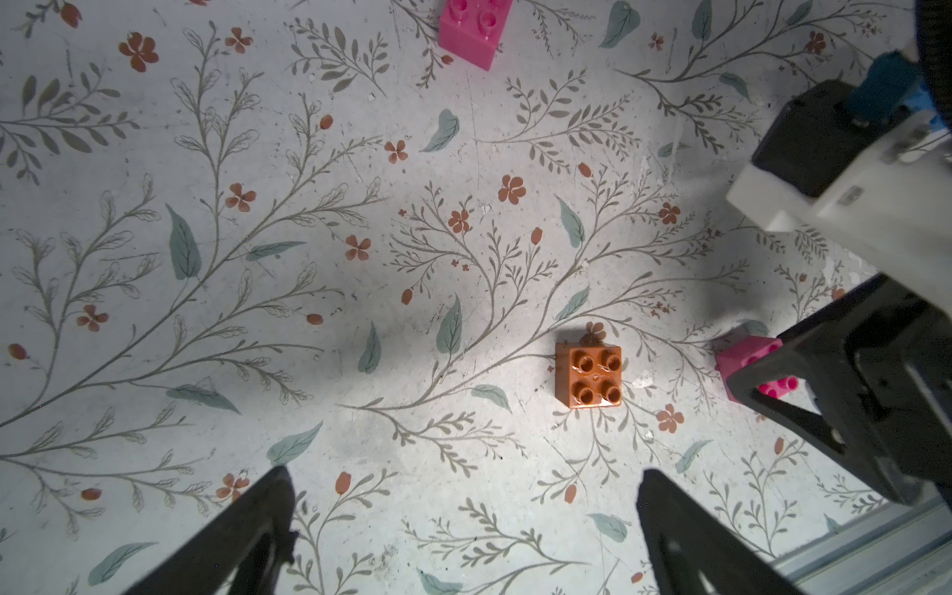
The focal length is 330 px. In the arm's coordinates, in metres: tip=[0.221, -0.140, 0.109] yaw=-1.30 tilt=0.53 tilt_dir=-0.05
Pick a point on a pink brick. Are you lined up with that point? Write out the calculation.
Pink brick: pixel (751, 348)
Going straight down, the gripper lands at: (446, 398)
Gap right in the picture ≈ 0.191 m
Gap up in the picture ≈ 0.024 m
Picture right, in the arm's axes = (cos(yaw), sin(yaw)) = (cos(-1.30), sin(-1.30)) = (0.267, -0.964)
Picture up, in the arm's axes = (-sin(yaw), cos(yaw)) = (0.964, 0.267)
Move = gap right × picture right + gap up × picture up = 0.191 × (0.267, -0.964) + 0.024 × (0.964, 0.267) = (0.074, -0.178) m
New position = tip + move = (0.221, -0.140) + (0.074, -0.178) = (0.295, -0.318) m
Distance to move = √(0.074² + (-0.178)²) = 0.193 m
Lined up (within 0.02 m)? 0.193 ≥ 0.02, so no
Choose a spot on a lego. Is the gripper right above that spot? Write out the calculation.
Lego: pixel (474, 19)
Going straight down, the gripper lands at: (446, 398)
Gap right in the picture ≈ 0.013 m
Gap up in the picture ≈ 0.188 m
Picture right, in the arm's axes = (cos(yaw), sin(yaw)) = (cos(-1.30), sin(-1.30)) = (0.267, -0.964)
Picture up, in the arm's axes = (-sin(yaw), cos(yaw)) = (0.964, 0.267)
Move = gap right × picture right + gap up × picture up = 0.013 × (0.267, -0.964) + 0.188 × (0.964, 0.267) = (0.185, 0.038) m
New position = tip + move = (0.221, -0.140) + (0.185, 0.038) = (0.406, -0.102) m
Distance to move = √(0.185² + 0.038²) = 0.189 m
Lined up (within 0.02 m)? 0.189 ≥ 0.02, so no
